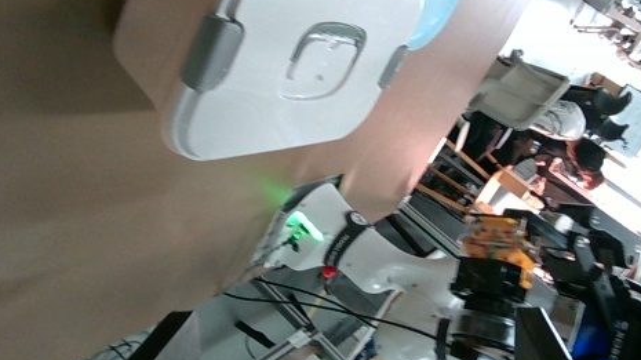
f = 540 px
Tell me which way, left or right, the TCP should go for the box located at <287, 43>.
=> left
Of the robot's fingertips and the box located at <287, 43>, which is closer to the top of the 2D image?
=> the box located at <287, 43>
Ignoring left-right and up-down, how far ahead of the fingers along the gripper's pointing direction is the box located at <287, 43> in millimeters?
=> 350
